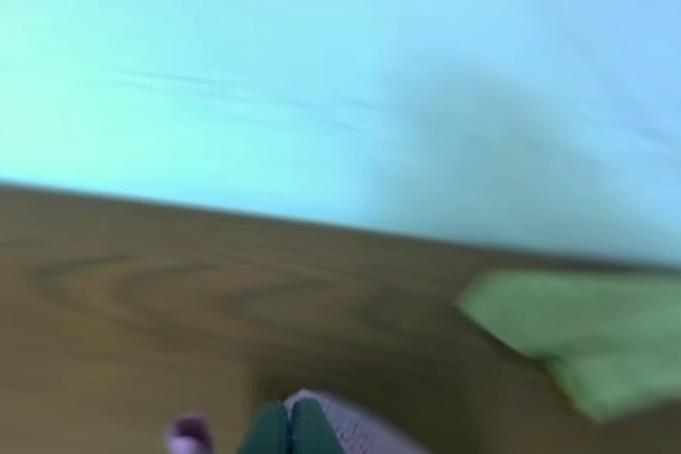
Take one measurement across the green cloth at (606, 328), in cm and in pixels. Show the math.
Real span ~ 13.6 cm
Endpoints: (605, 419), (608, 274)
Span in pixels = sqrt((608 - 605)**2 + (419 - 274)**2) = 145 px
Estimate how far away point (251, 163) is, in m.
0.47
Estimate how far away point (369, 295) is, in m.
0.47
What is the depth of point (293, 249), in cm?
50.2
